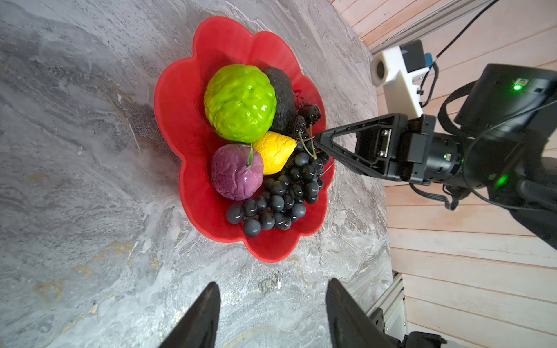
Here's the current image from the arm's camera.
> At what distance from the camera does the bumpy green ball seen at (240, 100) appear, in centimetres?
Around 18.0 centimetres
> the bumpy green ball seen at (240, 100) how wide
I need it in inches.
Around 2.8 inches
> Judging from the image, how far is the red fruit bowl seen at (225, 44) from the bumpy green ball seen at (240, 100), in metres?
Around 0.075 metres
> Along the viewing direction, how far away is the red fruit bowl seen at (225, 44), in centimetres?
Around 20.7 centimetres
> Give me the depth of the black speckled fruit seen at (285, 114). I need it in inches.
Around 9.7 inches
